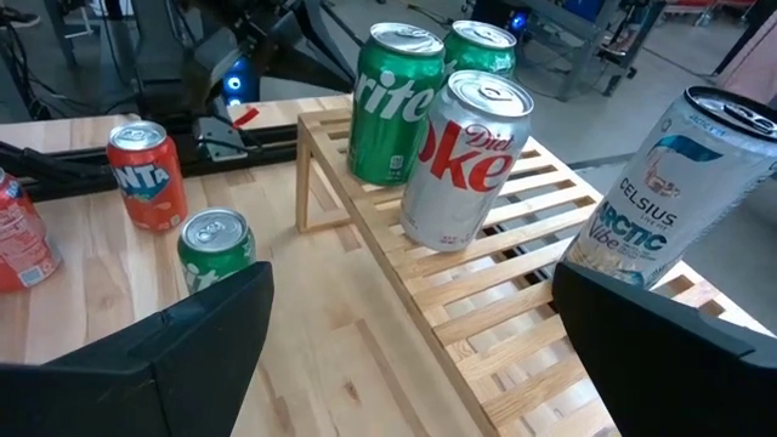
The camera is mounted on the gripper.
The Diet Coke can located at x=481, y=107 on the left side of the tool? Reply YES or NO. -> NO
right shift needed to reach the red can located at x=141, y=146? Reply YES or NO. -> NO
How far forward is the red can located at x=141, y=146, measured from the fingertips along where the gripper points? -> About 31.0 cm
how far up or down should you move the gripper, in its own frame, to line up on the silver can located at x=705, y=158? -> 1.4 cm up
Would the tool's pointing direction hit within 3 cm of the green can located at x=401, y=55? Reply YES or NO. -> NO
How far should you strafe to line up with the silver can located at x=705, y=158? -> 14.6 cm to the right
In the wrist cam, what up/down offset separates the end effector's pointing axis from the Diet Coke can located at x=481, y=107? -> 3.4 cm up
Say the depth of the silver can located at x=705, y=158. -> About 19.1 cm
